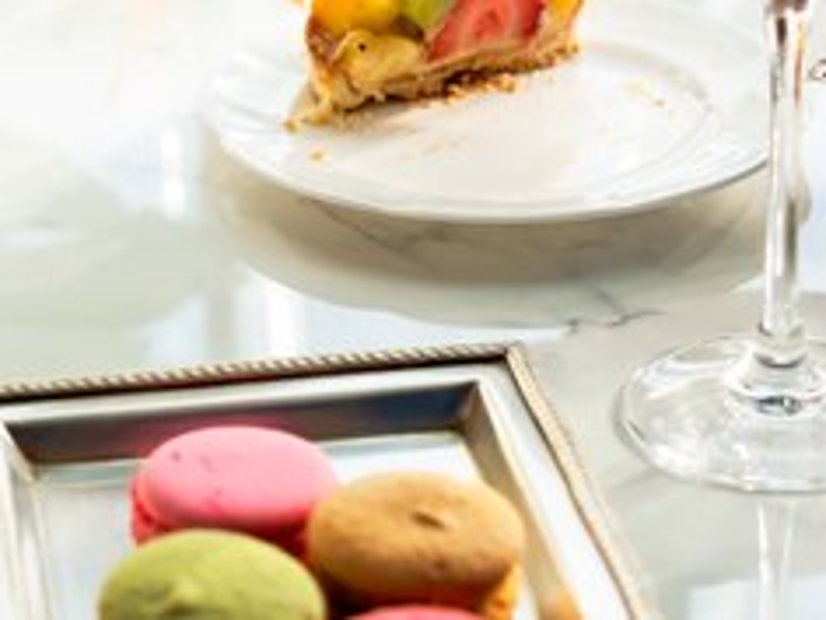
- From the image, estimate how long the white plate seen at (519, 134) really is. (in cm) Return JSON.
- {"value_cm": 13.9}
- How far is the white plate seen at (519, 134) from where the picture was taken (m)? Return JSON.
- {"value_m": 1.108}
